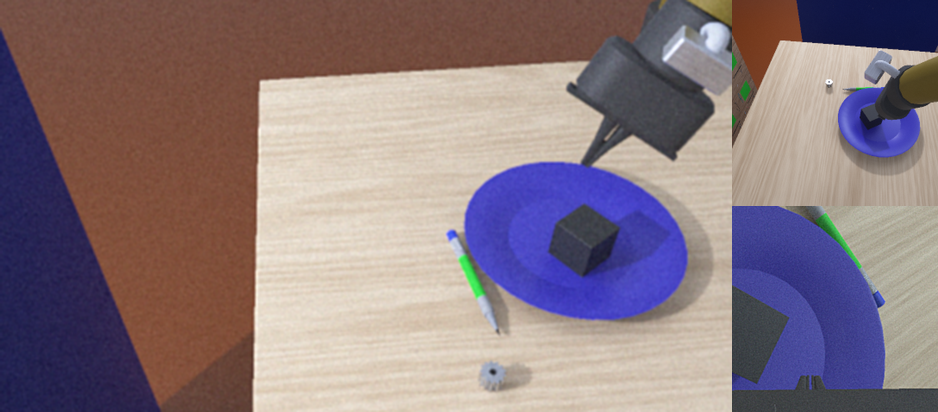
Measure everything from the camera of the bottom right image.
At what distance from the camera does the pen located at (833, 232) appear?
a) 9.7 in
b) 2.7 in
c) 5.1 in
a
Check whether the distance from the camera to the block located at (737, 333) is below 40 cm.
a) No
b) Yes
b
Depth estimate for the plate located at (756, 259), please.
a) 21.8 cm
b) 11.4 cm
a
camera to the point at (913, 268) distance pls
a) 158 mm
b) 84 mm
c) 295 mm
c
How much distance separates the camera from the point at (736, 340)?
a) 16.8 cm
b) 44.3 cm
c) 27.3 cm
a
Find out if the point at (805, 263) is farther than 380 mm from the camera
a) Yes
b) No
b
